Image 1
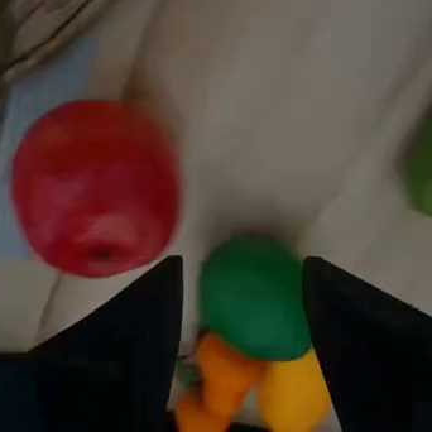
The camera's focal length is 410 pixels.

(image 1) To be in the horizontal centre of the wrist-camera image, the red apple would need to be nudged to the right.
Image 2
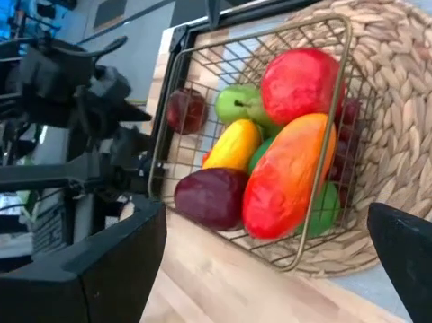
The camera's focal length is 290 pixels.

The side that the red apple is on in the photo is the right.
